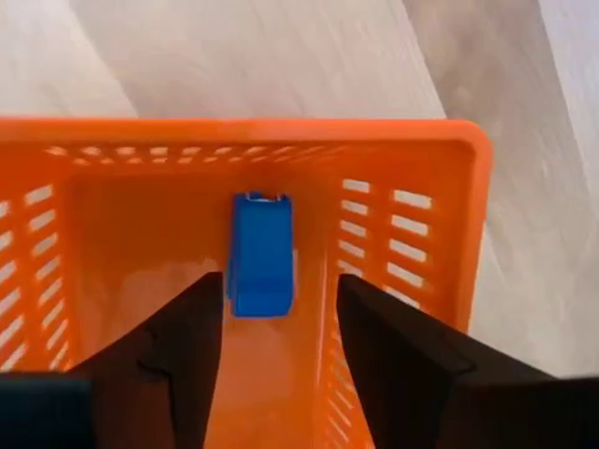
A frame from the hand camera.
Input: Is there an orange basket in view?
Output: Yes.
